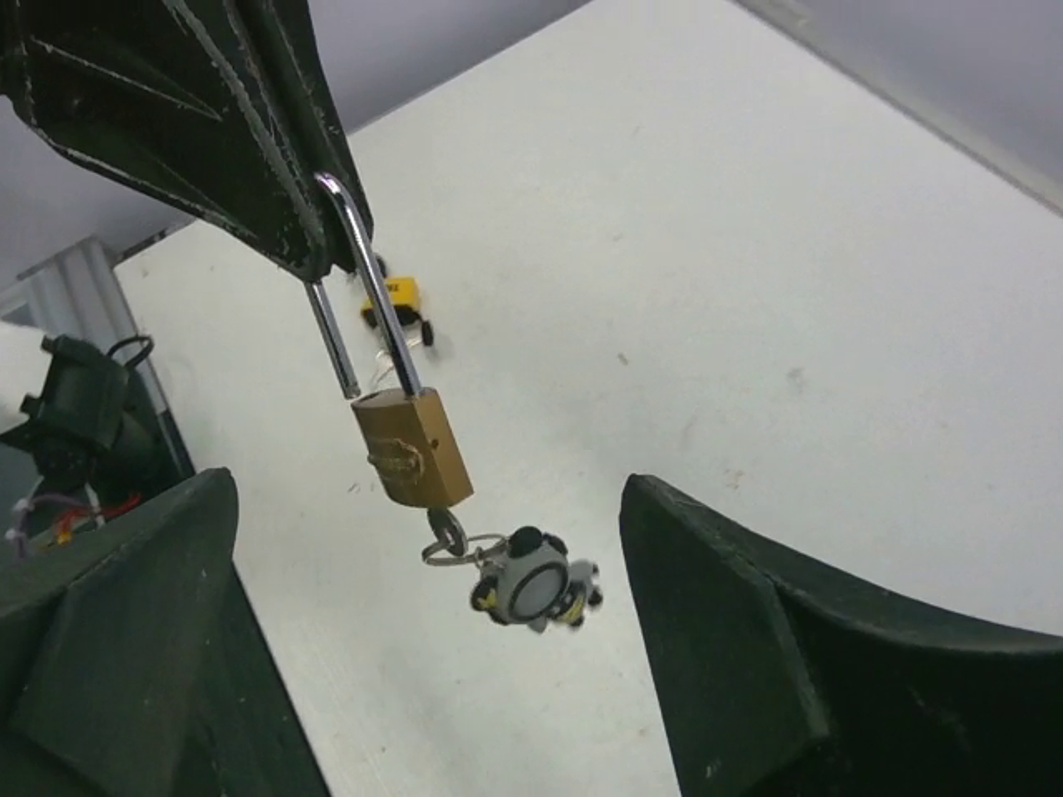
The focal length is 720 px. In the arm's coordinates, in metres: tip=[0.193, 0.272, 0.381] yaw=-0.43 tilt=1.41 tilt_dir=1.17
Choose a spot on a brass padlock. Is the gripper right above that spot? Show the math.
Brass padlock: at (414, 455)
Spot straight below the gripper: (438, 509)
Error right in the picture ≈ -0.005 m
Error up in the picture ≈ 0.010 m
Picture right, in the arm's axes = (cos(yaw), sin(yaw)) = (cos(-0.43), sin(-0.43)) = (0.909, -0.417)
Picture up, in the arm's axes = (-sin(yaw), cos(yaw)) = (0.417, 0.909)
Move = error right × picture right + error up × picture up = -0.005 × (0.909, -0.417) + 0.010 × (0.417, 0.909) = (0.000, 0.011) m
New position = tip + move = (0.193, 0.272) + (0.000, 0.011) = (0.193, 0.283) m
Length of the move = √(0.000² + 0.011²) = 0.011 m
Lined up (within 0.02 m)? 0.011 < 0.02, so yes
